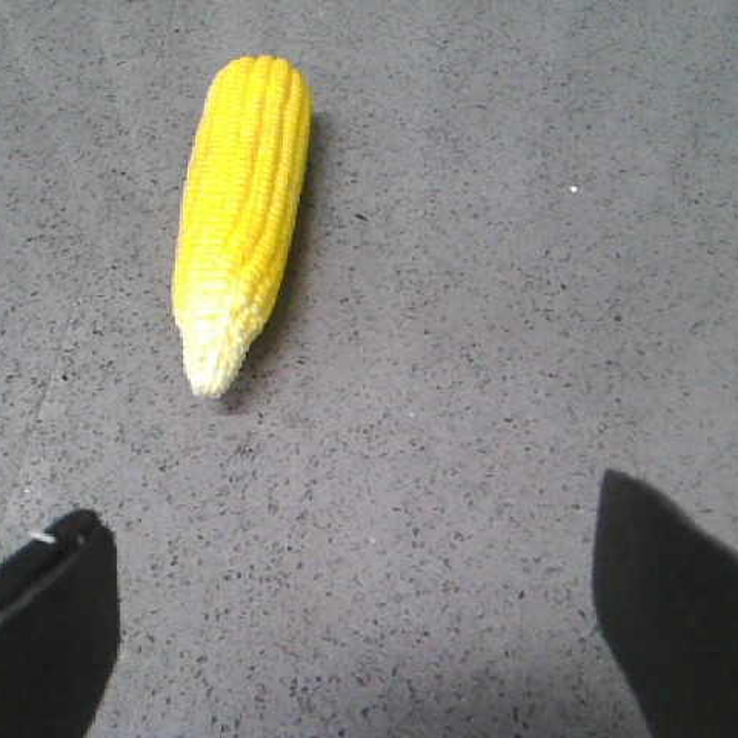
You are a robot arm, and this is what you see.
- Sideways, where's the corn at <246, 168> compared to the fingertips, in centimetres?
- 4.6 cm to the left or so.
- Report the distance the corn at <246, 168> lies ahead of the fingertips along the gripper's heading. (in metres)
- 0.227 m or so.
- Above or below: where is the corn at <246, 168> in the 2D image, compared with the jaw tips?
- In the 2D image, the corn at <246, 168> is above the jaw tips.
